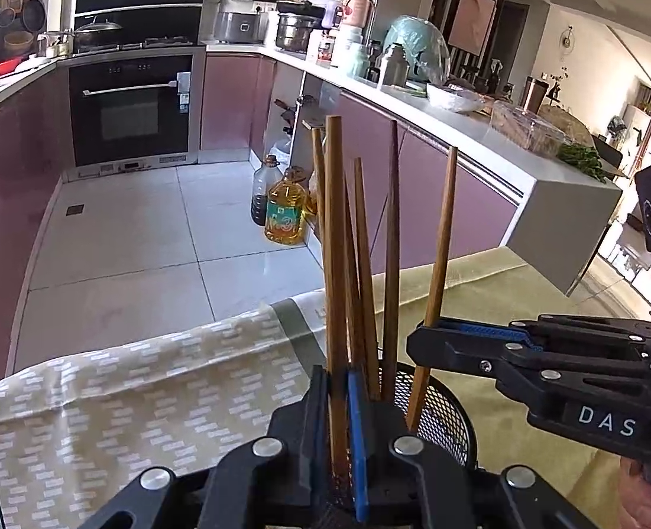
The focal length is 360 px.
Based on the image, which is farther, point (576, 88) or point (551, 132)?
point (576, 88)

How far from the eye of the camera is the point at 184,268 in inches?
57.66

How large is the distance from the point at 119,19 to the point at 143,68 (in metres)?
0.518

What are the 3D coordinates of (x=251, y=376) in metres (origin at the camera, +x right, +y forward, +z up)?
(-0.058, 0.271, -0.087)

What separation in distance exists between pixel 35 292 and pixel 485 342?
5.405 feet

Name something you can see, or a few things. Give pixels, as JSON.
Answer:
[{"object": "black mesh cup", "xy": [442, 421]}]

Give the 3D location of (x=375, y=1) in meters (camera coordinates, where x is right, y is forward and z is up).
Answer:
(0.227, 1.388, 1.255)

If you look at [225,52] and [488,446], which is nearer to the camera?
[488,446]

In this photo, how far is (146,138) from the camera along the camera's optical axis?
1.989 meters

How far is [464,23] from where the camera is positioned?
2.935 m

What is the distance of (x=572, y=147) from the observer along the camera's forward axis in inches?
34.46

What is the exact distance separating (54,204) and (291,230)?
4.669ft

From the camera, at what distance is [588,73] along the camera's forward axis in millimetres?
3602

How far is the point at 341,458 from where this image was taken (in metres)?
0.113

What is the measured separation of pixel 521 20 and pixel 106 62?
14.301 feet

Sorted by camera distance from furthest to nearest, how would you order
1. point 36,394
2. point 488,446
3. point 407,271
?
point 407,271 → point 488,446 → point 36,394

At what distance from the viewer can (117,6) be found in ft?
5.328

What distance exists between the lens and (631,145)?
433.3 cm
